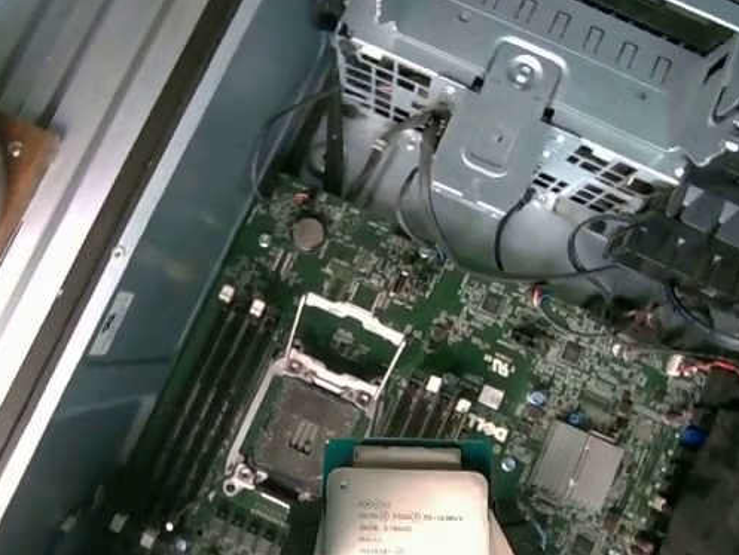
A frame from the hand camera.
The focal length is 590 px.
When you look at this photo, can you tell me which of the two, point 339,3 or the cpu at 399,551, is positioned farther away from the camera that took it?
Point 339,3
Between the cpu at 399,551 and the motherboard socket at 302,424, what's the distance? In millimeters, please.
216 millimeters
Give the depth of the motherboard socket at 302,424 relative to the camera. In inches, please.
14.1 inches
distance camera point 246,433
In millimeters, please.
358 millimeters
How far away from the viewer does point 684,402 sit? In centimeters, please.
36.4 centimeters
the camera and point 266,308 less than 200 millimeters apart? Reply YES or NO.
NO
